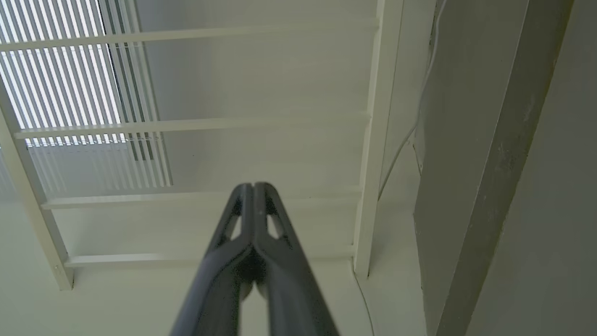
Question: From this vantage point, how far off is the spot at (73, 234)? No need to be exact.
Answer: 94 cm

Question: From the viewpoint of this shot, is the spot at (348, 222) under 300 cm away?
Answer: yes

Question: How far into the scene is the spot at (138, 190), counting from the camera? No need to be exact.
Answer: 100 cm

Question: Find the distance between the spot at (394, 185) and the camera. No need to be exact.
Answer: 107 cm

